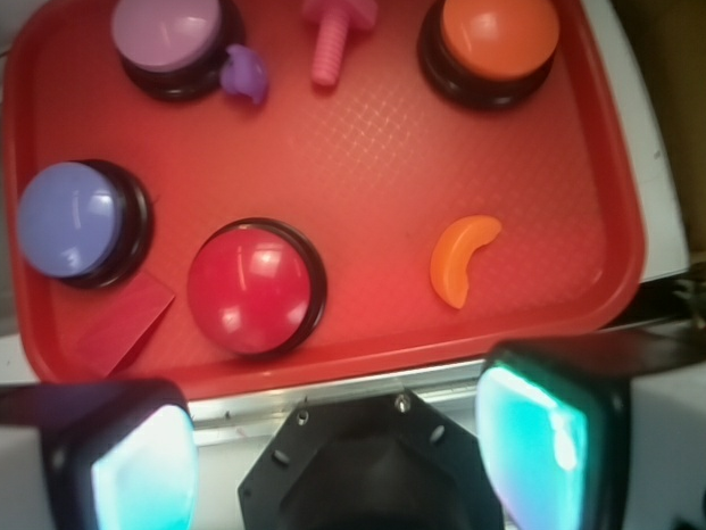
what depth is pixel column 343, row 274 at
In cm, please. Format: JSON
Answer: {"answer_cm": 24.0}
How far from the camera would you say pixel column 594, row 60 is? In cm, please. Format: JSON
Answer: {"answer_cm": 23.6}
Depth to pixel column 595, row 258, please. In cm, please. Format: JSON
Answer: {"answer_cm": 24.1}
How much distance lies between pixel column 92, row 108 and pixel column 680, row 287, point to point? In cm, please. Format: JSON
Answer: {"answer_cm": 42.4}
I'm wondering how far pixel column 85, row 130 is from pixel column 343, row 274. In cm, please. Format: JSON
Answer: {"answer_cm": 21.0}
